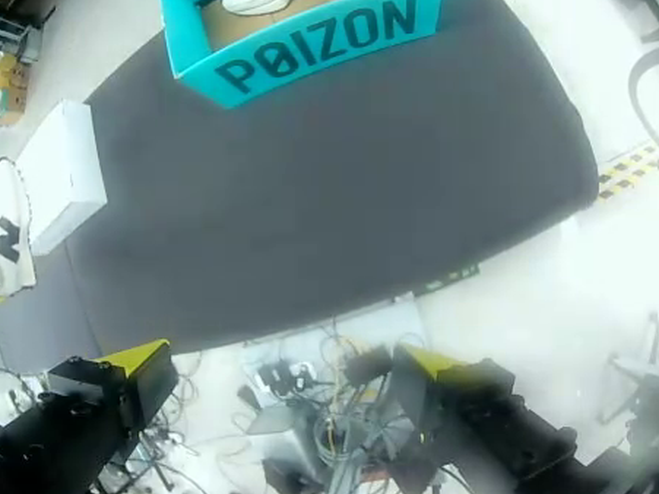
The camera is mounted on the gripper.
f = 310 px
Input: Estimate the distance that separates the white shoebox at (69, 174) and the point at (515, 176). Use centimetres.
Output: 85.6 centimeters
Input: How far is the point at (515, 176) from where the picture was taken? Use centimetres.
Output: 42.5 centimeters
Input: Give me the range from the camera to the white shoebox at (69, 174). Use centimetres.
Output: 47.3 centimeters
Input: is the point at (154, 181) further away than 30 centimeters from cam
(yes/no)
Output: Yes
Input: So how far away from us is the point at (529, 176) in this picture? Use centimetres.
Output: 42.0 centimeters
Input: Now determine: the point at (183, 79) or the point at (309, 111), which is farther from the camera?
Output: The point at (309, 111)
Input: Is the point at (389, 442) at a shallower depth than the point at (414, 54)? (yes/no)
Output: No
